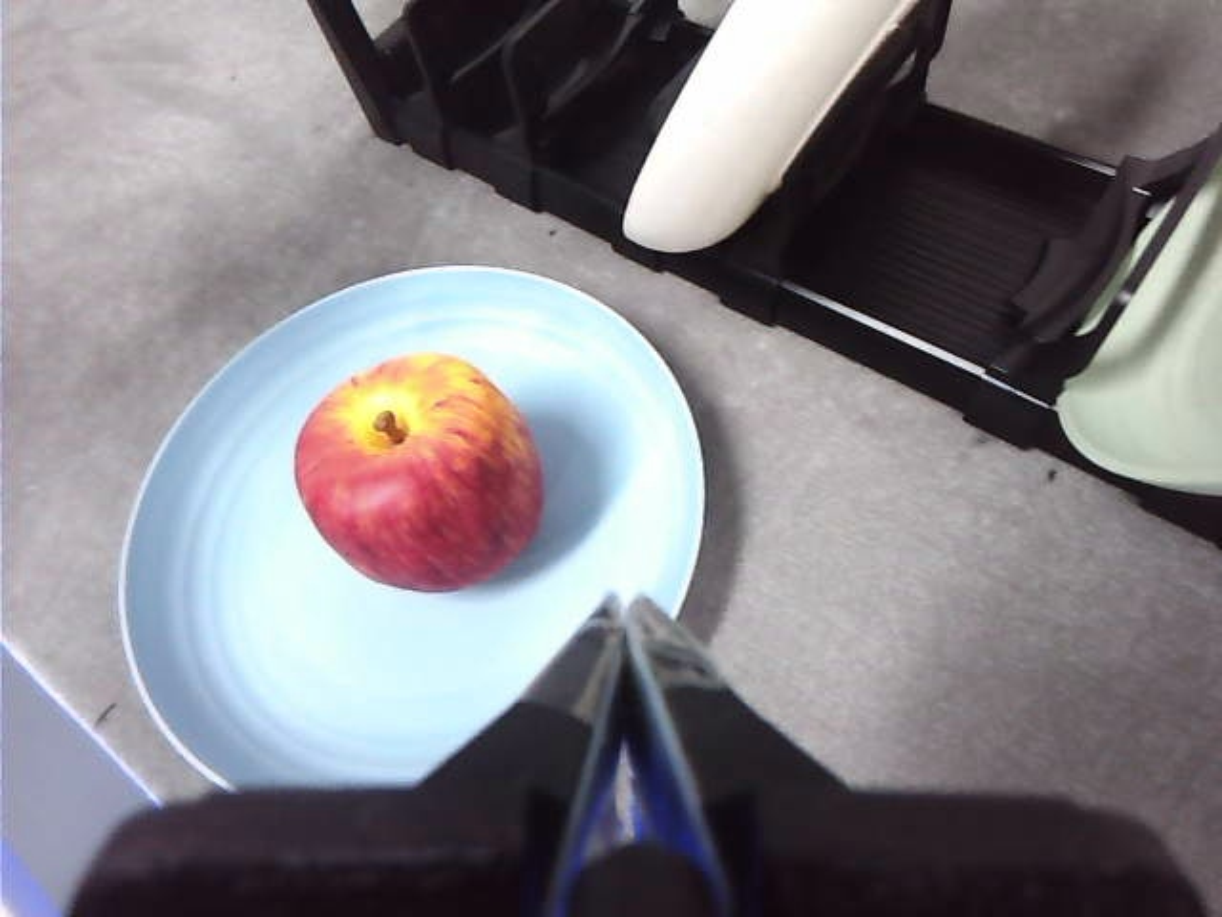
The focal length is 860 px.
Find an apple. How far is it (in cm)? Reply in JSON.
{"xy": [419, 469], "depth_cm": 24.3}
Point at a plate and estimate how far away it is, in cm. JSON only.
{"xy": [251, 631], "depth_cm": 29.6}
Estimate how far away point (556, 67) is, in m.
0.344
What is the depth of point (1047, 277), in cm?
30.4
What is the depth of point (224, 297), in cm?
38.0
